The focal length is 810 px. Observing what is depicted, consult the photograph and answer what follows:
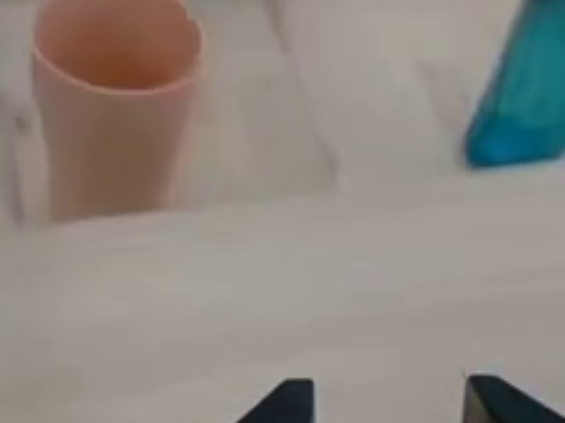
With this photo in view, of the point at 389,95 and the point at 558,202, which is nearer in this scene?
the point at 558,202

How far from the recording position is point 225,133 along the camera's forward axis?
51.1 centimetres

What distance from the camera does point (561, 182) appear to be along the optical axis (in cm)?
34.0

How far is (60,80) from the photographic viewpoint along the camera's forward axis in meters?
0.339

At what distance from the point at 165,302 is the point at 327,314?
55 millimetres

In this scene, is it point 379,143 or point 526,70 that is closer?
point 526,70

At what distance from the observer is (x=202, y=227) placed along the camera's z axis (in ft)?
0.929

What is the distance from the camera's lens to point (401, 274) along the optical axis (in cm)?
29.0

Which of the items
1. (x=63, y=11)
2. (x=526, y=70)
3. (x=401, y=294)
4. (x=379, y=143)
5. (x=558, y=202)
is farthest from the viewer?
(x=379, y=143)

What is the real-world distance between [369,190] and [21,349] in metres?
0.143

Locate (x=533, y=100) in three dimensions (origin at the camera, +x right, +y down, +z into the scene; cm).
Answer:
(15.4, -6.7, 49.1)

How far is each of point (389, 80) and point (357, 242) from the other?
0.306 meters

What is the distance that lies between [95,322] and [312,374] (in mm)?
71

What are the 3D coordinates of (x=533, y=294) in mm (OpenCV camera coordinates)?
(95, 32, 298)

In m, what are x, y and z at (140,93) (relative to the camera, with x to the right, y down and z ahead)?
(-0.059, -0.049, 0.340)

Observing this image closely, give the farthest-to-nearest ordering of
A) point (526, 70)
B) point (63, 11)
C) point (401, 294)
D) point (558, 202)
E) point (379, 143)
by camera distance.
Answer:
1. point (379, 143)
2. point (526, 70)
3. point (63, 11)
4. point (558, 202)
5. point (401, 294)

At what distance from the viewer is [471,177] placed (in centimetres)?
33.0

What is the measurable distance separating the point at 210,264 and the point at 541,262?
0.427 feet

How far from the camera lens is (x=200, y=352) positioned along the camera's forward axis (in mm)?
253

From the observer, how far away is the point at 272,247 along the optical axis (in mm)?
285

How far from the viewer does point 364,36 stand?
0.601m

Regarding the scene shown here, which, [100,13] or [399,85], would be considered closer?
[100,13]

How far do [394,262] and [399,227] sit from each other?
17 millimetres
